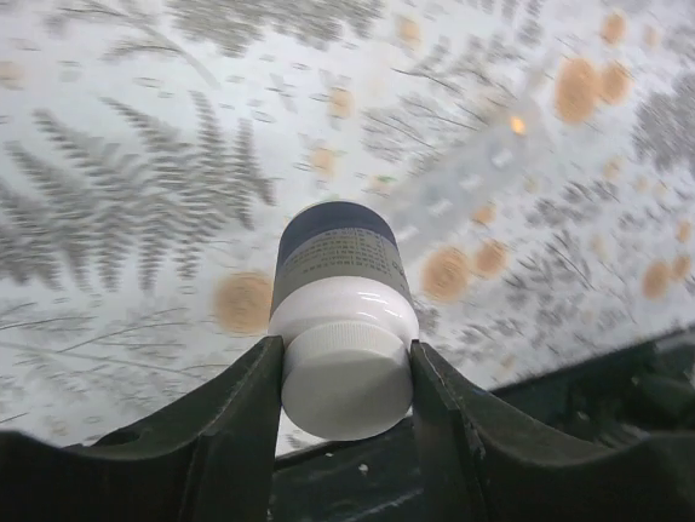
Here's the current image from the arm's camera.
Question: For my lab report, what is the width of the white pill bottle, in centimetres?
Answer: 4.5 cm

